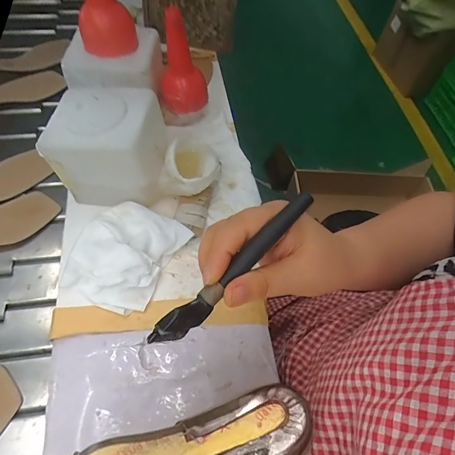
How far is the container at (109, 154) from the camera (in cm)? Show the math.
Edges: (35, 146), (167, 146)
True size across the view: about 16.4 cm
Size in the image = 167 - 35 = 132 px
Focal length: about 330 px
Distance from the camera = focal length * true size / size in the image = 330 * 16.4 / 132 = 41.0 cm
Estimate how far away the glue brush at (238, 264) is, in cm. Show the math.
Edges: (151, 343), (312, 197)
True size across the view: about 14.4 cm
Size in the image = sqrt((312 - 151)^2 + (343 - 197)^2) = 217 px
Distance from the camera = focal length * true size / size in the image = 330 * 14.4 / 217 = 21.9 cm
